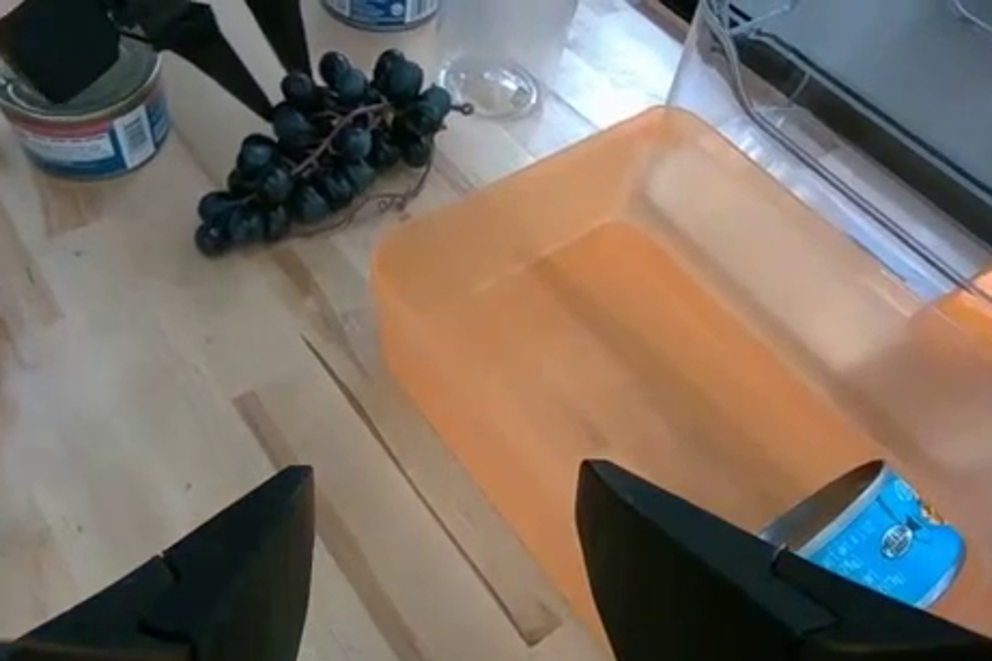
Operator: How far the fingers are from the orange tray at (640, 319) (millimetres)? Format: JSON
Robot: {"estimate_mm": 271}
Operator: The tin can at (93, 136) on the left side of the tool? Format: JSON
Robot: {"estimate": true}
Operator: How far forward must the end effector still travel before its fingertips draw even with the tin can at (93, 136) (millimetres)? Format: JSON
Robot: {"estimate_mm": 271}
